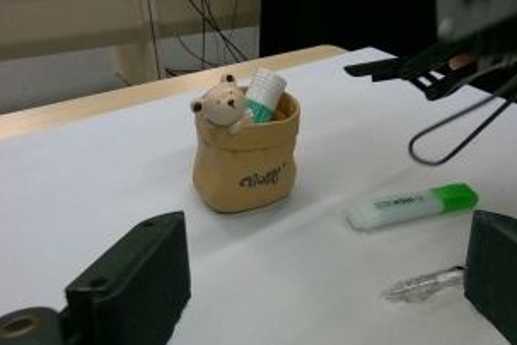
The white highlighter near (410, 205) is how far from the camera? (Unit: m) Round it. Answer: The z-distance from the camera to the white highlighter near (410, 205) is 0.30 m.
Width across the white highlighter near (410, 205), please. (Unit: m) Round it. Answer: To grasp the white highlighter near (410, 205), the gripper must open about 0.02 m.
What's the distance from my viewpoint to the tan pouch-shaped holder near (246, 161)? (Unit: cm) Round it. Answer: The distance between the lens and the tan pouch-shaped holder near (246, 161) is 27 cm.
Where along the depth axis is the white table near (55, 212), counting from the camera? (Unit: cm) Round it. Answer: Measured from the camera, the white table near (55, 212) is 28 cm away.
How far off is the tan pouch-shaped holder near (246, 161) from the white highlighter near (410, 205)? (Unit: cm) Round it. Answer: The distance from the white highlighter near (410, 205) to the tan pouch-shaped holder near (246, 161) is 14 cm.
